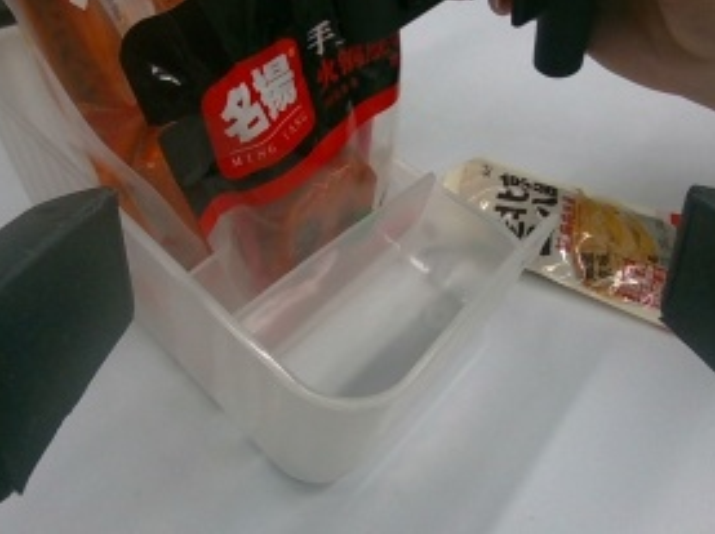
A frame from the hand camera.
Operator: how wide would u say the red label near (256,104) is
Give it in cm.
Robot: 3.5 cm.
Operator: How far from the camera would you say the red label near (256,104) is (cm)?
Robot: 17.3 cm.
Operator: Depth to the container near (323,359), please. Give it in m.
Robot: 0.259 m.
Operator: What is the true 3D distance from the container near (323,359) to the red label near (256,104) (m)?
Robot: 0.132 m.
